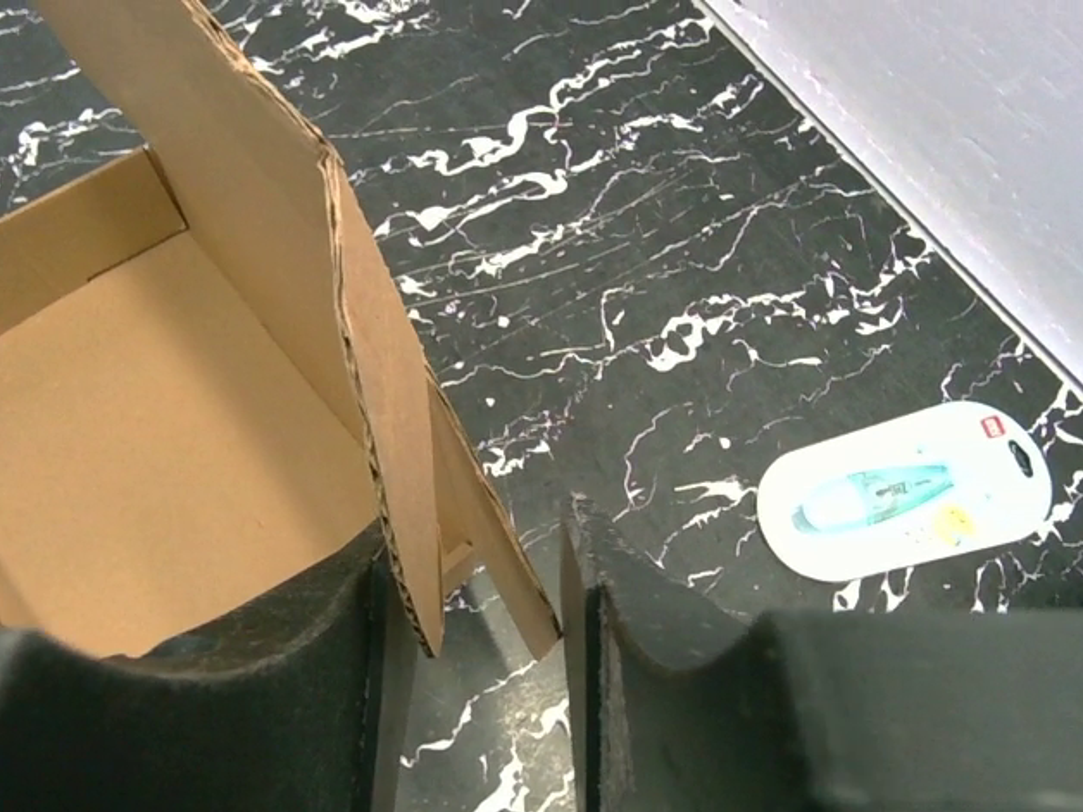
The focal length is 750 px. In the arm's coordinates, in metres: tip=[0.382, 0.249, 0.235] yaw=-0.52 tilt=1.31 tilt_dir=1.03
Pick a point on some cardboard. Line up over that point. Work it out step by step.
Cardboard: pixel (123, 406)
Where the gripper would land: (475, 657)
Gap right in the image ≈ -0.181 m
Gap up in the image ≈ 0.121 m
Image right, in the arm's axes = (cos(yaw), sin(yaw)) = (cos(-0.52), sin(-0.52)) = (0.868, -0.497)
Image up, in the arm's axes = (-sin(yaw), cos(yaw)) = (0.497, 0.868)
Move = gap right * image right + gap up * image up = -0.181 * (0.868, -0.497) + 0.121 * (0.497, 0.868) = (-0.097, 0.195) m
New position = tip + move = (0.382, 0.249) + (-0.097, 0.195) = (0.285, 0.444) m
Distance to move = sqrt((-0.097)^2 + 0.195^2) = 0.218 m
Lined up already (within 0.02 m)? 0.218 >= 0.02, so no
